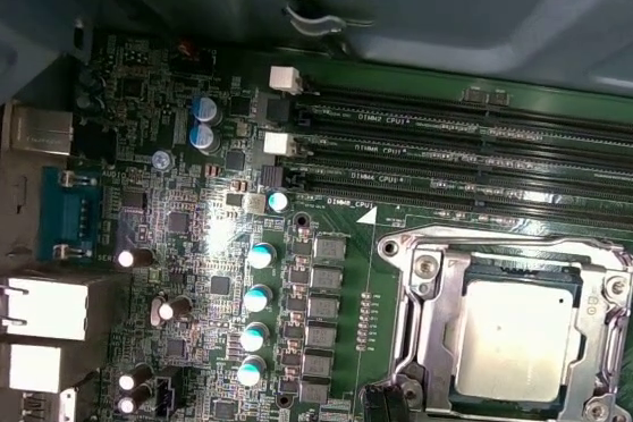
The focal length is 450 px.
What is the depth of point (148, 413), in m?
0.17
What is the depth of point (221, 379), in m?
0.17
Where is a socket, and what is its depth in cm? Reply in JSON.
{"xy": [420, 318], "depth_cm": 16.1}
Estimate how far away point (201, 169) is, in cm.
15.9
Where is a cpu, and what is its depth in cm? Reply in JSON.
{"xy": [516, 343], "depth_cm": 16.0}
